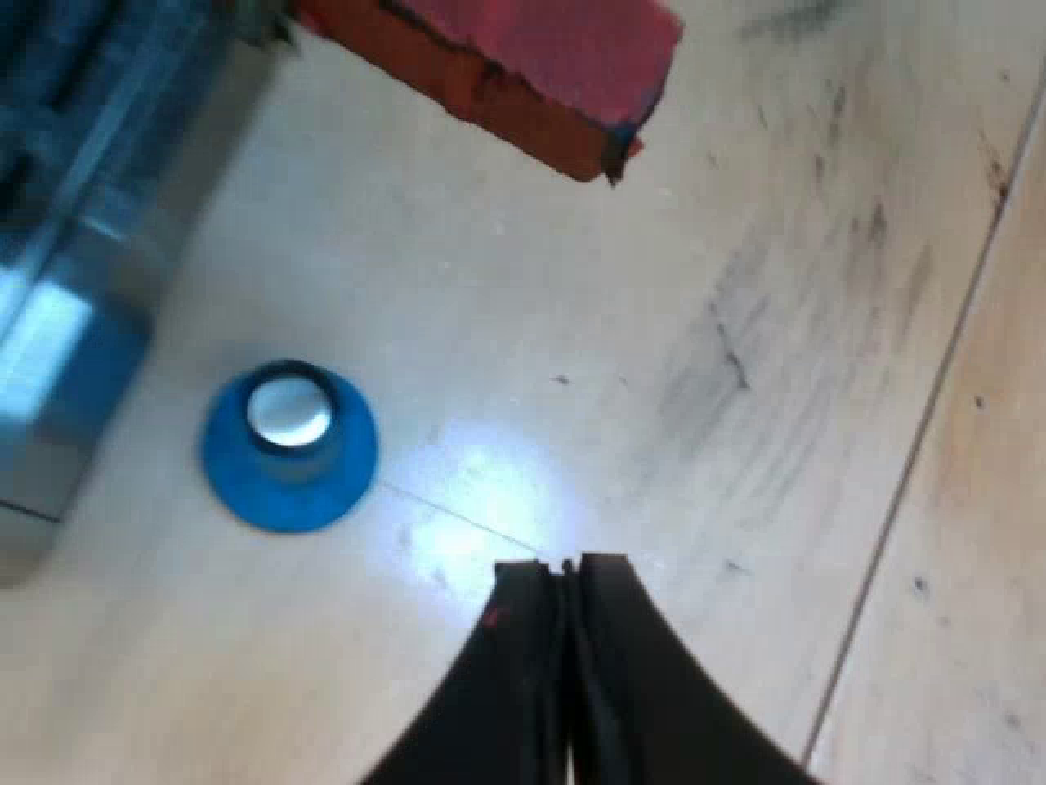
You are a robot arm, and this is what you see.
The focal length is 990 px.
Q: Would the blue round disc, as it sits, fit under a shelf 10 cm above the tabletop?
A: Yep
